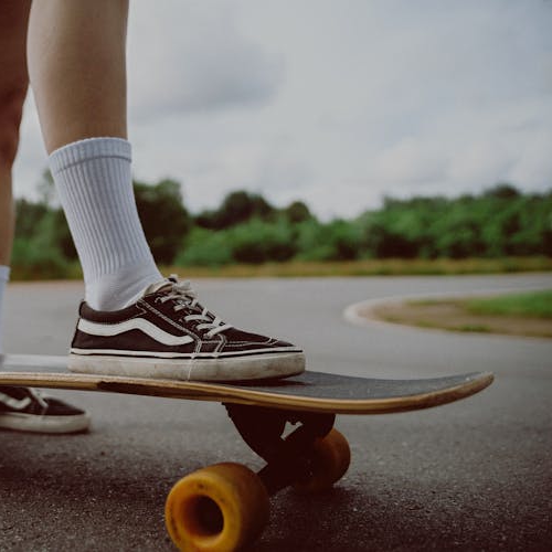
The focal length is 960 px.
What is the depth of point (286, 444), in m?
0.980
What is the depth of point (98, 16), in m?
1.046
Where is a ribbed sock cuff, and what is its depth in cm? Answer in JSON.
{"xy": [88, 152], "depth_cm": 103.9}
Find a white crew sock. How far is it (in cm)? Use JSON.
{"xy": [104, 220], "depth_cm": 105.5}
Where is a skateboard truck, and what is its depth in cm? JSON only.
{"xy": [279, 446], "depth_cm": 97.1}
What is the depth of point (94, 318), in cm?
105.7
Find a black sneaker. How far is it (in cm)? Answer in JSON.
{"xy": [174, 341], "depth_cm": 99.5}
